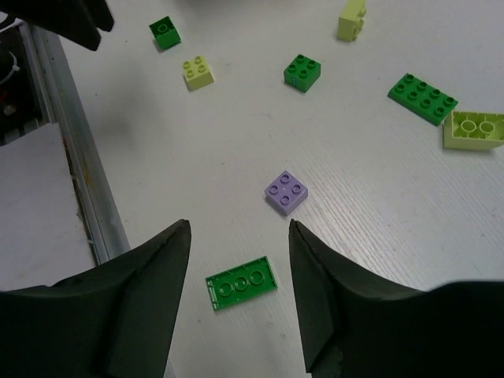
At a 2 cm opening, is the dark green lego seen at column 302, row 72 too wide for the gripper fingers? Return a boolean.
true
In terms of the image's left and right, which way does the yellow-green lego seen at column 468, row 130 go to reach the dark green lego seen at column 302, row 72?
left
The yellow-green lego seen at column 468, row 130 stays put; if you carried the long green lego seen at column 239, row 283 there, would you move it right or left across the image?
right
